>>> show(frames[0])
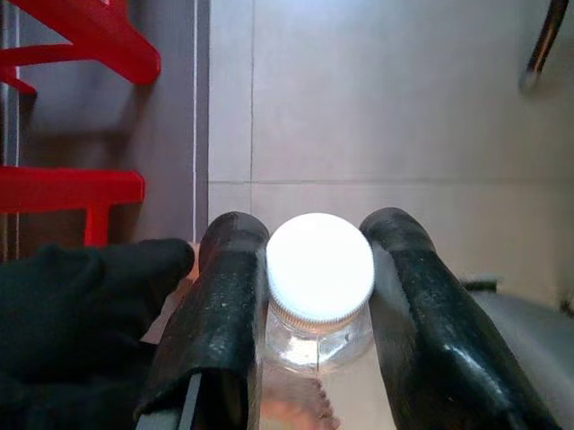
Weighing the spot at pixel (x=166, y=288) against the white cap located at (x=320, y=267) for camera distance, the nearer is the white cap located at (x=320, y=267).
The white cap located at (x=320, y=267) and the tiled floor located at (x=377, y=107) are 26 inches apart.
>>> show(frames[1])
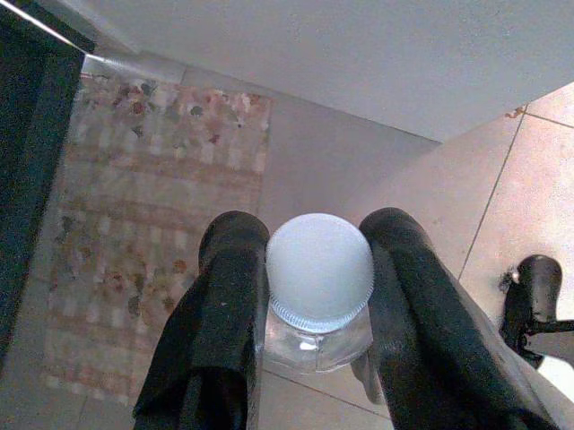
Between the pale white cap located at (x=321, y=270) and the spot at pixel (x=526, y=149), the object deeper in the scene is the spot at pixel (x=526, y=149).
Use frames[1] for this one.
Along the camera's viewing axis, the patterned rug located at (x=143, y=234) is 28 inches out.
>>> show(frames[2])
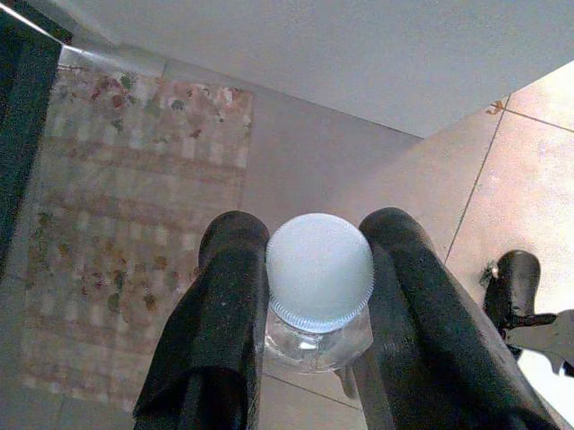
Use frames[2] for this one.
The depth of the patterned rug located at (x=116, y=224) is 27 inches.
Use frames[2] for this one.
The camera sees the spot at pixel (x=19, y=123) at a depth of 25 inches.
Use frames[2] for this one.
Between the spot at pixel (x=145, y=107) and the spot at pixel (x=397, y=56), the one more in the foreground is the spot at pixel (x=397, y=56).
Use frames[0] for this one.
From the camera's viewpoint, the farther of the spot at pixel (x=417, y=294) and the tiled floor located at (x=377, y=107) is the tiled floor located at (x=377, y=107).
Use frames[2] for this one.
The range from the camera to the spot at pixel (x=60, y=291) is 28 inches.
